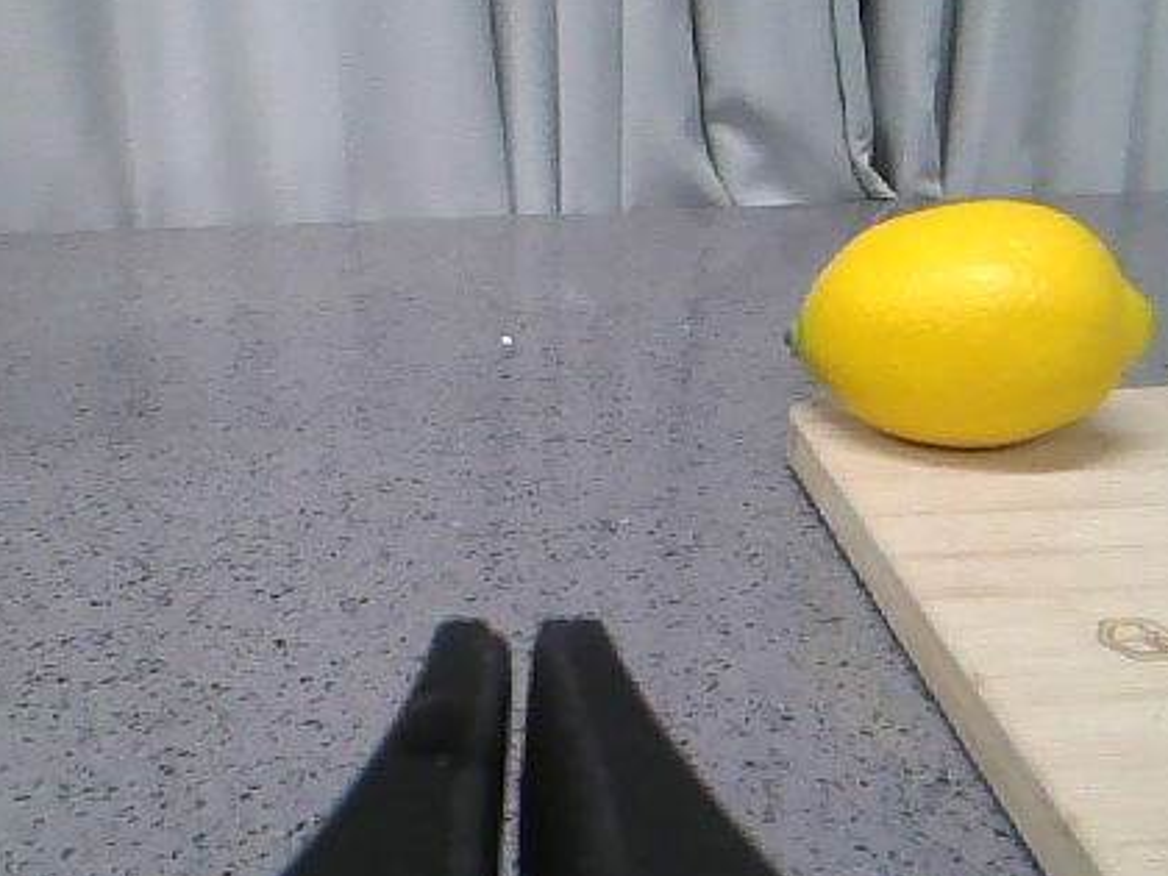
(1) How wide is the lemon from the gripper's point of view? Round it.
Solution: approx. 0.07 m
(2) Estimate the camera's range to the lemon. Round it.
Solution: approx. 0.34 m
